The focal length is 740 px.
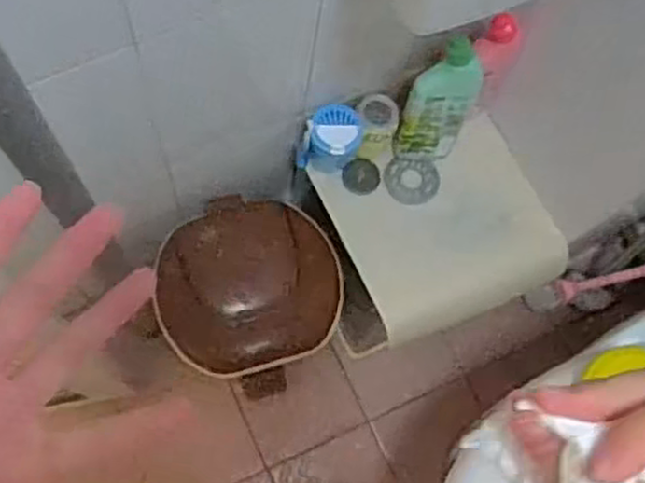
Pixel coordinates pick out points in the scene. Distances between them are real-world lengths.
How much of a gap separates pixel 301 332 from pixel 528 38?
529 millimetres

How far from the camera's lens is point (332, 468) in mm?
1286

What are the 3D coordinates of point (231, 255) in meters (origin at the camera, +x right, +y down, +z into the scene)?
(-0.138, 0.021, 1.103)

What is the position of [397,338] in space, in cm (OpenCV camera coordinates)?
(11.1, 15.0, 113.9)

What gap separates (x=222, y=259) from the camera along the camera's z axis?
1.10 m

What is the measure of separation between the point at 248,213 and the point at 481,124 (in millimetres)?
367

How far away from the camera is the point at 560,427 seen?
0.815 feet

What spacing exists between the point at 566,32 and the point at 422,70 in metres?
0.21

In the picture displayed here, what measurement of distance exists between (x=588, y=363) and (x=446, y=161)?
350mm

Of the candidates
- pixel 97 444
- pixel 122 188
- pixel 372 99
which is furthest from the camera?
pixel 97 444

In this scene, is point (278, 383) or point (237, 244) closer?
point (237, 244)

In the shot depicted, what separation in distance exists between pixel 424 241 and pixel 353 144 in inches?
7.89

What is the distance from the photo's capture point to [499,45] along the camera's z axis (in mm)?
940

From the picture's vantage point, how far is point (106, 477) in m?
1.22

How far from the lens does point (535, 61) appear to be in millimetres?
1056

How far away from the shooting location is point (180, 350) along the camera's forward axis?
108.6 centimetres

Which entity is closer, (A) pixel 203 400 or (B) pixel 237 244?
(B) pixel 237 244

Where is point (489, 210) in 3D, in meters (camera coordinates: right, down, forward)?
(0.240, -0.045, 1.098)

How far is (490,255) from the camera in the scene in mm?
1114

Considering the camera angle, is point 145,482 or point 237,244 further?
point 145,482

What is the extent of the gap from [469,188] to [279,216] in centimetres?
28.3

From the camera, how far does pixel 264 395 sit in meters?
1.29

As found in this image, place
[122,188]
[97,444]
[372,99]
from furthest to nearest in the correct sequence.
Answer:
[97,444], [372,99], [122,188]
